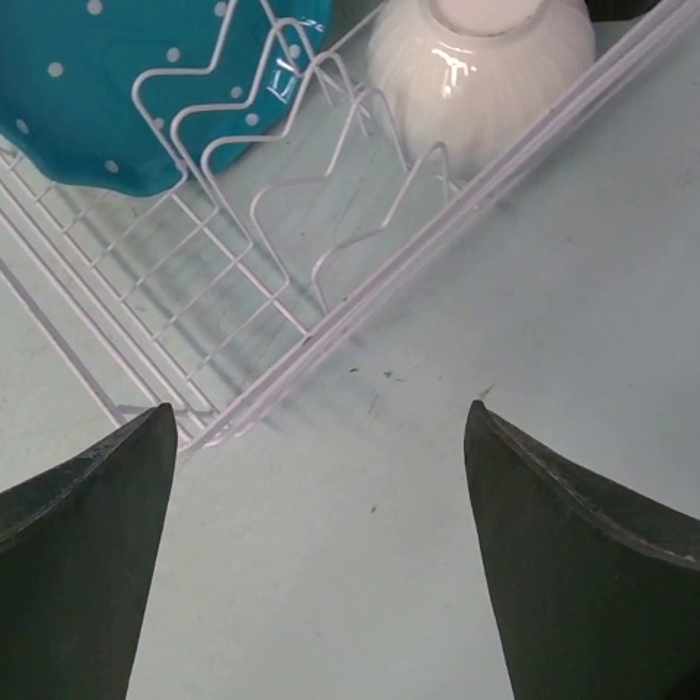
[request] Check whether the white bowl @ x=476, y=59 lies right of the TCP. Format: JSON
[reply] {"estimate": true}
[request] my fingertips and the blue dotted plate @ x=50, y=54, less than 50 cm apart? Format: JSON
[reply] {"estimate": true}
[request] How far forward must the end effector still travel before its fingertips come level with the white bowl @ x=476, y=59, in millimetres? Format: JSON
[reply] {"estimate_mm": 195}
